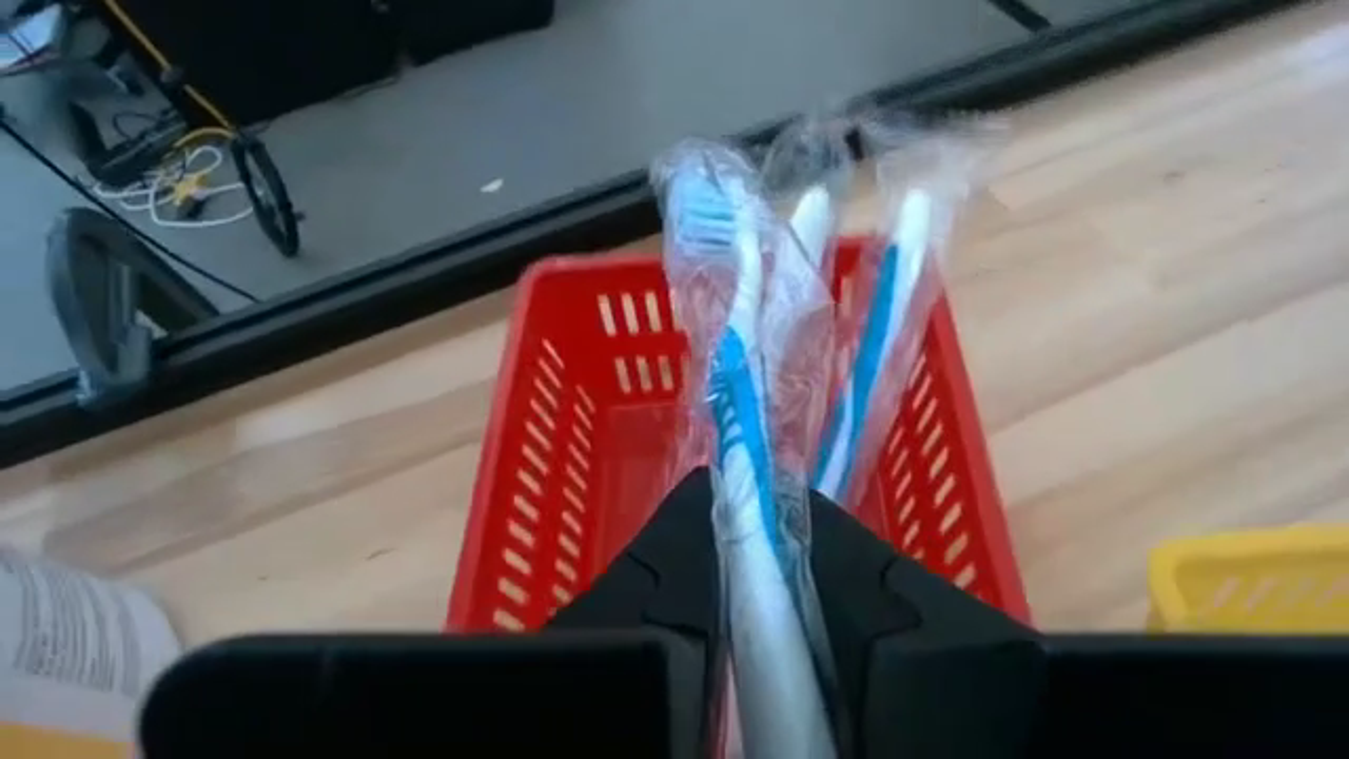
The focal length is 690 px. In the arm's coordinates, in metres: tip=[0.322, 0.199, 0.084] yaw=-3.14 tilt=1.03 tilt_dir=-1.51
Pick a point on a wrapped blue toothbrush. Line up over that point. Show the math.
Wrapped blue toothbrush: pixel (736, 401)
Spot straight below the gripper: (750, 671)
Offset right in the picture ≈ 0.000 m
Offset up in the picture ≈ 0.016 m
Picture right, in the arm's axes = (cos(yaw), sin(yaw)) = (cos(-3.14), sin(-3.14)) = (-1.000, -0.002)
Picture up, in the arm's axes = (-sin(yaw), cos(yaw)) = (0.002, -1.000)
Move = offset right · picture right + offset up · picture up = 0.000 · (-1.000, -0.002) + 0.016 · (0.002, -1.000) = (0.000, -0.016) m
New position = tip + move = (0.322, 0.199) + (0.000, -0.016) = (0.322, 0.183) m
Length of the move = √(0.000² + (-0.016)²) = 0.016 m
Lined up already (within 0.02 m)? 0.016 < 0.02, so yes
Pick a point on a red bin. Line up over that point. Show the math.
Red bin: pixel (580, 464)
Spot straight below the gripper: (750, 671)
Offset right in the picture ≈ -0.046 m
Offset up in the picture ≈ 0.055 m
Picture right, in the arm's axes = (cos(yaw), sin(yaw)) = (cos(-3.14), sin(-3.14)) = (-1.000, -0.002)
Picture up, in the arm's axes = (-sin(yaw), cos(yaw)) = (0.002, -1.000)
Move = offset right · picture right + offset up · picture up = -0.046 · (-1.000, -0.002) + 0.055 · (0.002, -1.000) = (0.046, -0.055) m
New position = tip + move = (0.322, 0.199) + (0.046, -0.055) = (0.368, 0.144) m
Length of the move = √(0.046² + (-0.055)²) = 0.072 m
Lined up already (within 0.02 m)? 0.072 ≥ 0.02, so no
